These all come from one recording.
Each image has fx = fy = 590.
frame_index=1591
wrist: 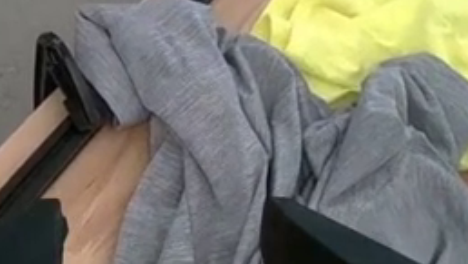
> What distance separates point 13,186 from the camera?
36.0 centimetres.
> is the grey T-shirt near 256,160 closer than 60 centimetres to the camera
Yes.
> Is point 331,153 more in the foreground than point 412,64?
Yes.
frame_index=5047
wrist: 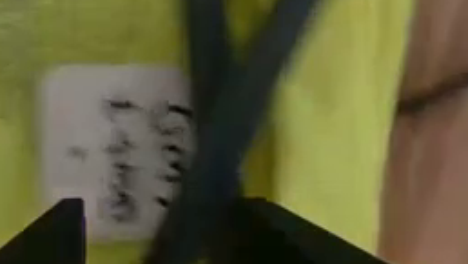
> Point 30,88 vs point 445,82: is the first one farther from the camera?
No.
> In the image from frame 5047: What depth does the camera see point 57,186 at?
11.3 centimetres.
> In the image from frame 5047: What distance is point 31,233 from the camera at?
8.3 centimetres.
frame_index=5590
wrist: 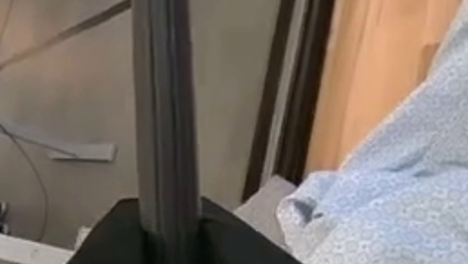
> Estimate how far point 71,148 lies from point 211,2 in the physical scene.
110.6 centimetres.
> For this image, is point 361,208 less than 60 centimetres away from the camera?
Yes.
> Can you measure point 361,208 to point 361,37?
20.8 centimetres.
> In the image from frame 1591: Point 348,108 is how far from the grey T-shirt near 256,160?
11.0 centimetres.
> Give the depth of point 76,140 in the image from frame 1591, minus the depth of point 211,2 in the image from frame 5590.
-196.2 centimetres.
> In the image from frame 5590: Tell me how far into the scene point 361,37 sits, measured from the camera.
54.5 centimetres.
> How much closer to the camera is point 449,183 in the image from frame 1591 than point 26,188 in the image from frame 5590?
279.4 centimetres.
